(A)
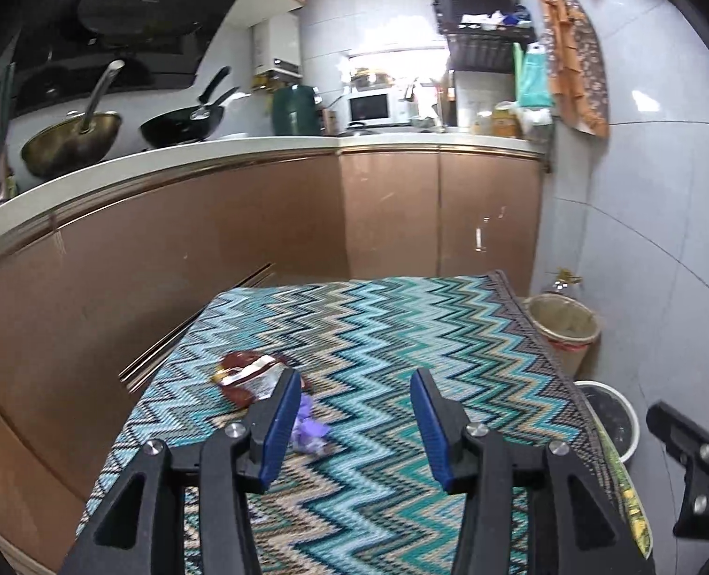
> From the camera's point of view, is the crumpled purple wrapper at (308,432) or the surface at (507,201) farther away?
surface at (507,201)
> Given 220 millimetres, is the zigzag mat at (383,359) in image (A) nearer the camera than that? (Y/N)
N
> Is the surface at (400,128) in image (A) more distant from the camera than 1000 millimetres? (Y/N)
Y
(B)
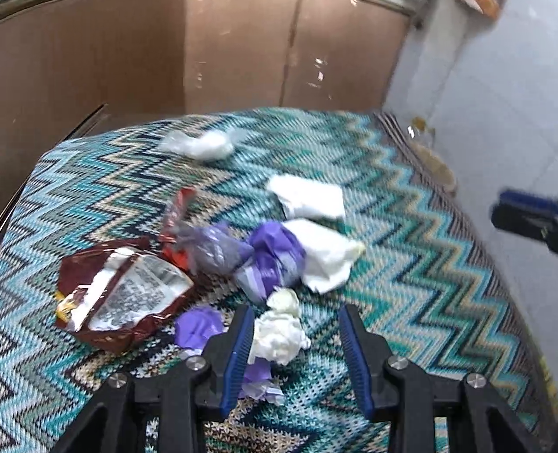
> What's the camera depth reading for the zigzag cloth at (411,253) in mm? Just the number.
247
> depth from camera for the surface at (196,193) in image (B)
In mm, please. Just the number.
265
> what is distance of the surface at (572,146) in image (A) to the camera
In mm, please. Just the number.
706
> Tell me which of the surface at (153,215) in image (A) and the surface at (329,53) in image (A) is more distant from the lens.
surface at (329,53) in image (A)
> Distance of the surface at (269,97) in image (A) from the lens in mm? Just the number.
1451
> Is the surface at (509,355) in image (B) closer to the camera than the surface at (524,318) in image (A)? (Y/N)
Y
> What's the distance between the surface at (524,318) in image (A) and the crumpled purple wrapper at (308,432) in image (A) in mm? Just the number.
372
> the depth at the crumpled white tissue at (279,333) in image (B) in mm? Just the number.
141
